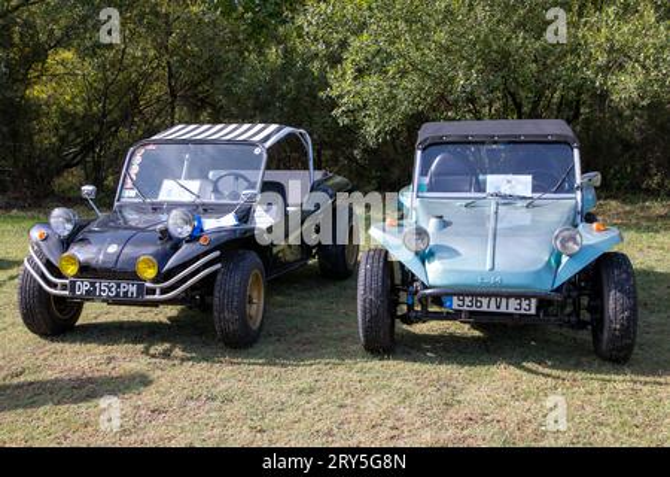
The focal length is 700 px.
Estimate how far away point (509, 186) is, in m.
5.35
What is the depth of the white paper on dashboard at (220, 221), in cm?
534.4
